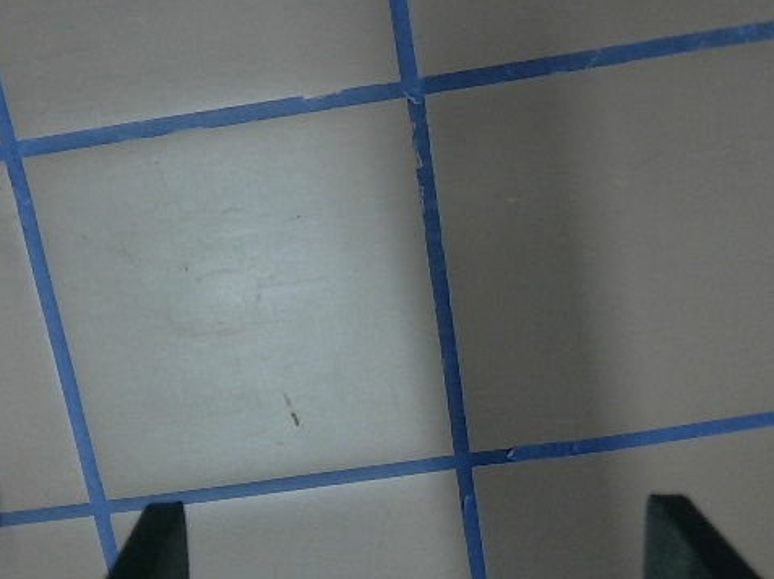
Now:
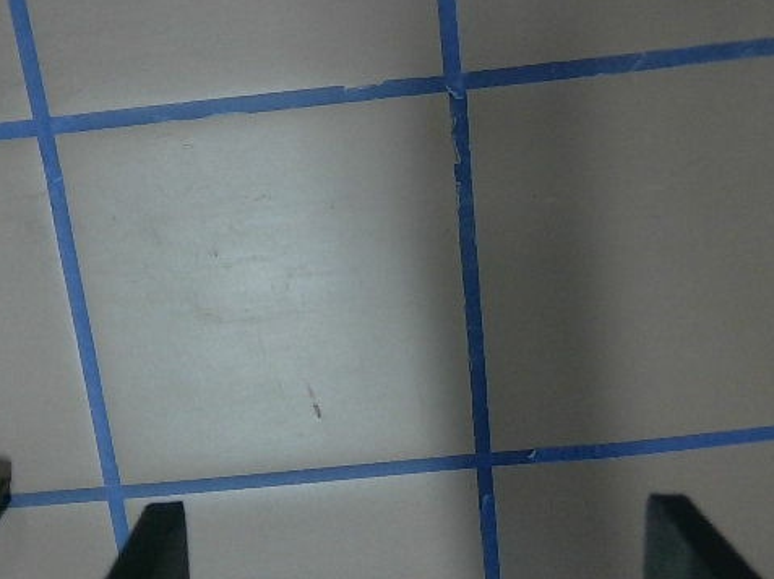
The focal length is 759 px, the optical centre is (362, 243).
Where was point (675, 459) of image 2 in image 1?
[656, 453]
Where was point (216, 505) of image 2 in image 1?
[201, 515]
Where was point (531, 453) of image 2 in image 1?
[510, 452]
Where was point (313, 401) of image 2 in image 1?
[292, 409]
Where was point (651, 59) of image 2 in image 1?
[606, 55]
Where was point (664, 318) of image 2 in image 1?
[636, 313]
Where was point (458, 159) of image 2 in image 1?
[420, 164]
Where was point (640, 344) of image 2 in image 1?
[613, 339]
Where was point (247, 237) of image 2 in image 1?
[216, 250]
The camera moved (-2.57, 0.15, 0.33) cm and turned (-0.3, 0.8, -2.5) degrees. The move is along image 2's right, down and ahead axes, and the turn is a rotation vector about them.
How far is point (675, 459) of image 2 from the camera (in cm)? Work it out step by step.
Same point in image 1: (656, 453)
Lens distortion: small
Corrected for the turn = (656, 453) rotated by (0.3, -0.8, 2.5) degrees = (634, 460)
Disparity in x = 634 - 675 = -41 px
Pixels from centre = 634 - 362 = 272 px
Depth = (focal length · move right - pixels from centre · move ahead) / disparity = (759 · (-2.57) - 272 · 0.33) / (-41) = (-1950.63 - 89.76) / (-41) = -2040.39 / (-41) = 49.8 cm
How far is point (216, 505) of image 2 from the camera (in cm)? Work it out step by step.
Same point in image 1: (201, 515)
Lens distortion: small
Corrected for the turn = (201, 515) rotated by (0.3, -0.8, 2.5) degrees = (179, 504)
Disparity in x = 179 - 216 = -37 px
Pixels from centre = 179 - 362 = -183 px
Depth = (focal length · move right - pixels from centre · move ahead) / disparity = (759 · (-2.57) - (-183) · 0.33) / (-37) = (-1950.63 - (-60.39)) / (-37) = -1890.24 / (-37) = 51.1 cm
